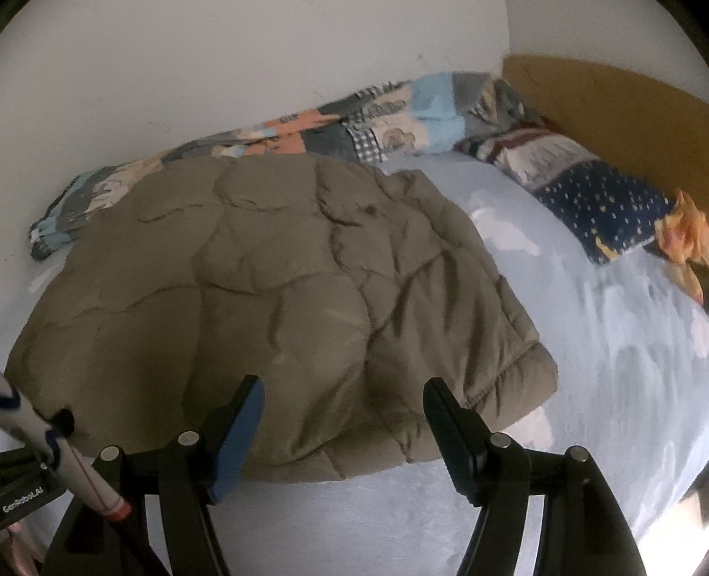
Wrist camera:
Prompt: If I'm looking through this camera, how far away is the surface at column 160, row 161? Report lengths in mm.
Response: About 628 millimeters

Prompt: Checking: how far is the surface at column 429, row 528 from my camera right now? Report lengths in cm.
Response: About 13.3 centimeters

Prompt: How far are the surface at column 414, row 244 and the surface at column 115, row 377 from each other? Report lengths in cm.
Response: About 22.7 centimeters

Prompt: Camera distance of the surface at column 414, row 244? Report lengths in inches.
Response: About 8.5 inches

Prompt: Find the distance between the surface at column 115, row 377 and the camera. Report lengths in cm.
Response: About 12.8 centimeters

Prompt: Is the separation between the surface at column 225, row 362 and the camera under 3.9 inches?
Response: No

